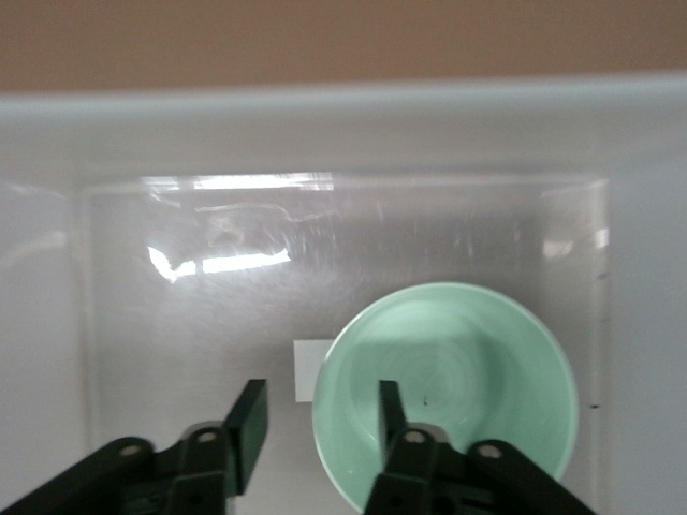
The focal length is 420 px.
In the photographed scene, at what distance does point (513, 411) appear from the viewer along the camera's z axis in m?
0.22

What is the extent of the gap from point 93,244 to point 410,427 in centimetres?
20.8

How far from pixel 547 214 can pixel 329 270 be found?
12.7 centimetres

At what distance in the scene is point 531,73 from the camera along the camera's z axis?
231mm

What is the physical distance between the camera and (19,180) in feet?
0.66

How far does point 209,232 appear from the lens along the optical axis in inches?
9.26

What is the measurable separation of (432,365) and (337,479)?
0.259 feet

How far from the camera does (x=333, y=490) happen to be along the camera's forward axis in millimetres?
239

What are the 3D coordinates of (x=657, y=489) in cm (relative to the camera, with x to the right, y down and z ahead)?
(17.6, 12.9, 23.5)

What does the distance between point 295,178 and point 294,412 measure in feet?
0.44

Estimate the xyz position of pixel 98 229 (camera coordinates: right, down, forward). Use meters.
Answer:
(-0.142, -0.019, 0.235)

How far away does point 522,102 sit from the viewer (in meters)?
0.15

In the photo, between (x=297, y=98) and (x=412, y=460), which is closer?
(x=412, y=460)

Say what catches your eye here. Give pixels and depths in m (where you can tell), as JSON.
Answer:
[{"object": "bowl", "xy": [472, 376], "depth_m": 0.233}, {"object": "white sticker", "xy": [309, 370]}]

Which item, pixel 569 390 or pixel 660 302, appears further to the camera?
pixel 660 302

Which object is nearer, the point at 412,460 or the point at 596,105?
the point at 412,460

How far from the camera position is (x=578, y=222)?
23.2 centimetres

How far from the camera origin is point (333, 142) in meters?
0.20
